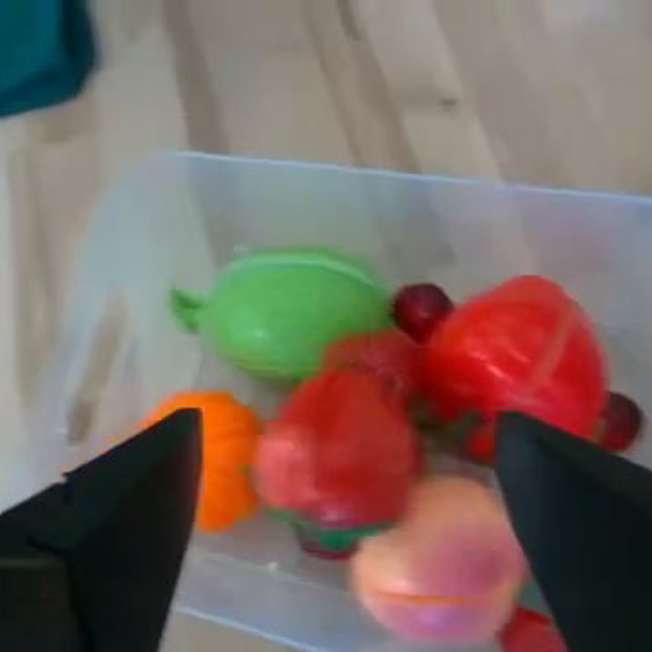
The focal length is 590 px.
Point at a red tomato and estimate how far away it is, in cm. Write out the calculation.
Pixel: (511, 359)
Edges: (423, 384), (599, 348)
Span in the image = sqrt((599 - 423)^2 + (384 - 348)^2) = 180 px
Physical span ≈ 5.4 cm
Distance = focal length * physical span / span in the image = 590 * 5.4 / 180 = 17.7 cm
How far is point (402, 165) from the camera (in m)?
0.262
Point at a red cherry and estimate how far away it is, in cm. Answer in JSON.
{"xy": [422, 305], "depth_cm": 21.4}
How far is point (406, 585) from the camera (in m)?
0.171
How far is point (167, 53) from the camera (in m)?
0.309
